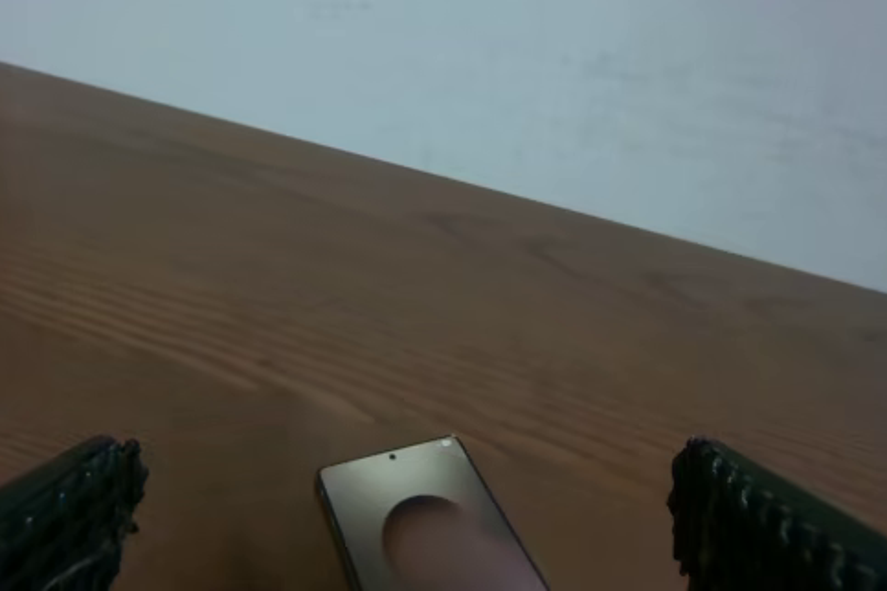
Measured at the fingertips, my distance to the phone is 7 inches.
